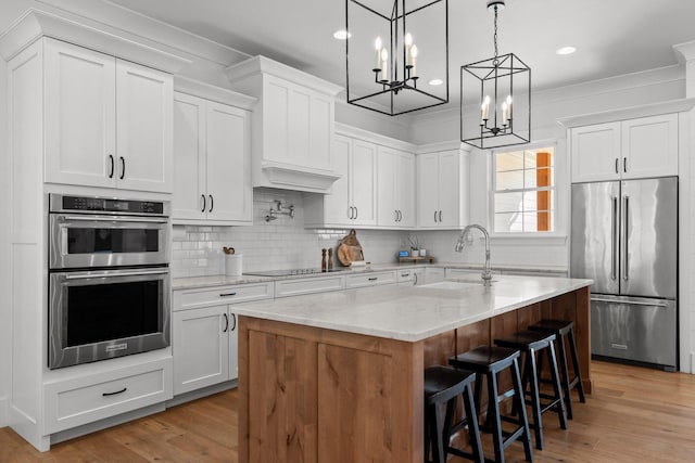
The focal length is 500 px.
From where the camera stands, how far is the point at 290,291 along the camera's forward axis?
4512 mm

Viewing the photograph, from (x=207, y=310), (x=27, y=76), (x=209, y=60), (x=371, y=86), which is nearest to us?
(x=27, y=76)

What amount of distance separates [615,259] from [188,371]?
160 inches

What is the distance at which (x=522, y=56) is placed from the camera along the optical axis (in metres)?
4.92

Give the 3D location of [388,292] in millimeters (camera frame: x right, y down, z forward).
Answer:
(258, 385, 3160)

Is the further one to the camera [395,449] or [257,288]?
[257,288]

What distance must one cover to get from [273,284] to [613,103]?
14.0ft

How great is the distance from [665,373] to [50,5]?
5.91 m

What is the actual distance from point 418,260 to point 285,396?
15.4 ft

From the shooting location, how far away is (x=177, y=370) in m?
3.68

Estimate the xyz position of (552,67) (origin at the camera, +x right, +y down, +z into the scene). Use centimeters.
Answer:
(214, -171, 522)

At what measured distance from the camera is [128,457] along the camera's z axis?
9.50 ft

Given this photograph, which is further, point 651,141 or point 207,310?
point 651,141

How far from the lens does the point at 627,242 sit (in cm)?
483

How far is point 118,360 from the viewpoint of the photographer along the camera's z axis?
10.9 ft

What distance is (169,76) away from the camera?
3.62 meters

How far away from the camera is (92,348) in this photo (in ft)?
10.4

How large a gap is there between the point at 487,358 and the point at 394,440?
3.11 feet

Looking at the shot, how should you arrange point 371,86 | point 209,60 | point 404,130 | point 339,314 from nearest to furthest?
point 339,314
point 209,60
point 371,86
point 404,130

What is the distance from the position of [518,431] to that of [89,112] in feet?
10.5

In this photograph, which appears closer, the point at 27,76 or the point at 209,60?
the point at 27,76

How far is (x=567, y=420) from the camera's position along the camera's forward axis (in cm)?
348

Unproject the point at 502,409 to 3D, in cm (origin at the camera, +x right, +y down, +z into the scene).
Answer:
(109, 126, 353)
